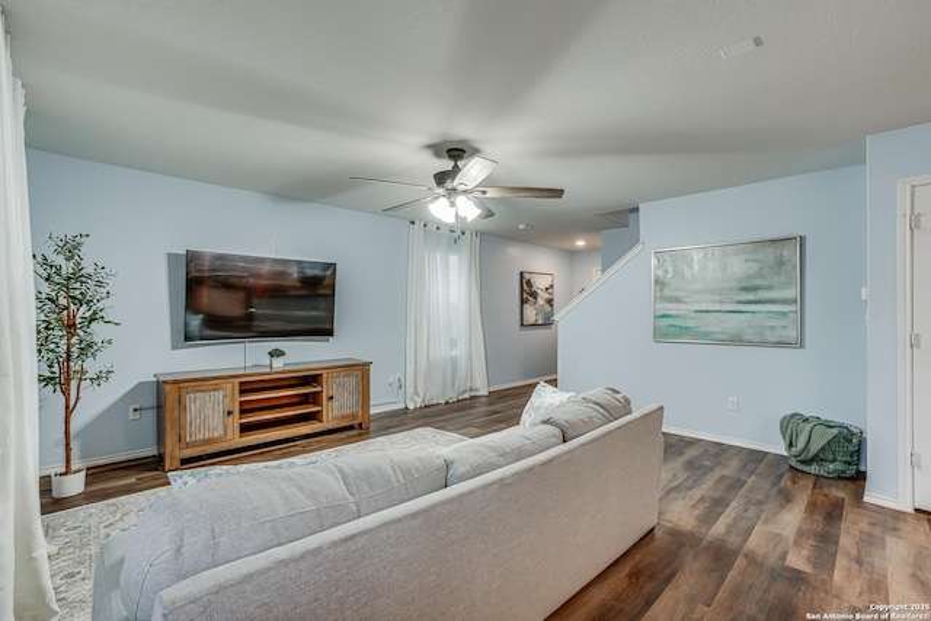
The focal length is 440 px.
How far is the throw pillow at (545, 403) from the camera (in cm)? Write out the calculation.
Opposite edges: (521, 426), (570, 391)
Actual span ≈ 34.2 cm
Span in the image = √((570 − 521)² + (426 − 391)²) = 60 px
Distance = focal length × actual span ÷ span in the image = 440 × 34.2 ÷ 60 = 250.8 cm
